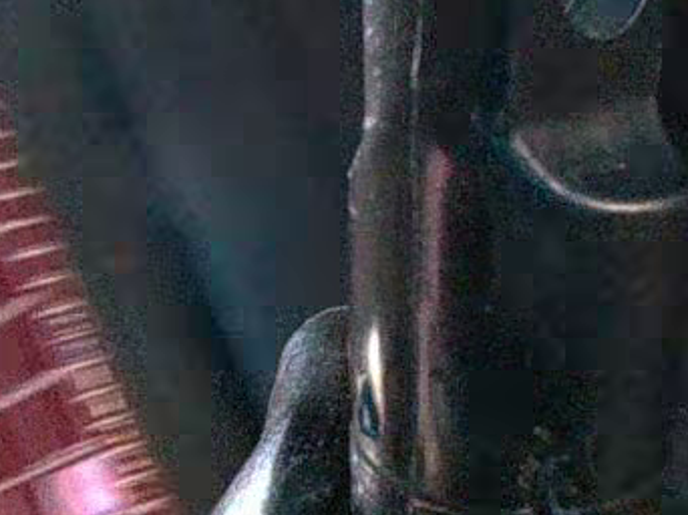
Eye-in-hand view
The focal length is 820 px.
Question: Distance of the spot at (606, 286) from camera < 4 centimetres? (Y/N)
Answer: N.

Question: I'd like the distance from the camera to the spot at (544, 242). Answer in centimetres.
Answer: 5.4 centimetres.

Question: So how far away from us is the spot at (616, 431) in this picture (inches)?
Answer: 2.1 inches.

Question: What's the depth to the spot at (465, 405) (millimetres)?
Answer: 55 millimetres.

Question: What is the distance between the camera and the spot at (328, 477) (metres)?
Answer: 0.065 metres.

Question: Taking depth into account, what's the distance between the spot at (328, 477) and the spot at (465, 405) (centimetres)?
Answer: 1.5 centimetres.

